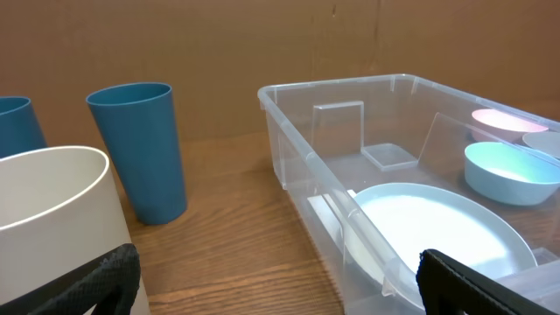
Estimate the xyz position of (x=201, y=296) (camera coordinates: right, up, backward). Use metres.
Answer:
(-0.078, -0.135, -0.276)

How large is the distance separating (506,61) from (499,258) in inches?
25.85

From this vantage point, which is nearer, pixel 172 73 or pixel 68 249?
pixel 68 249

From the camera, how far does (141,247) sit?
0.335 m

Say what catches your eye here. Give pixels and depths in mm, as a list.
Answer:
- plate (437,228): 325 mm

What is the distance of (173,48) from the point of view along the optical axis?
1.710 ft

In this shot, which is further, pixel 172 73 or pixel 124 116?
pixel 172 73

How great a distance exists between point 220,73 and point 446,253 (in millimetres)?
478

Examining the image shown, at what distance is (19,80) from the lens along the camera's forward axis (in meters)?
0.486

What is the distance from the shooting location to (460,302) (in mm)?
74

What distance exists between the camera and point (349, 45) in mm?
600

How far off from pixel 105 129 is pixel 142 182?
0.072 meters

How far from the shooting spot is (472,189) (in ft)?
1.317

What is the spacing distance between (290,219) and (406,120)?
0.288 meters

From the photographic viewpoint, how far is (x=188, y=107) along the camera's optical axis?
0.575m

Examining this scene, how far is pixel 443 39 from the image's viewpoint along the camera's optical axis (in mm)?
647

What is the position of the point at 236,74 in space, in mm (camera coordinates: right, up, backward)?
(-91, 168, -570)
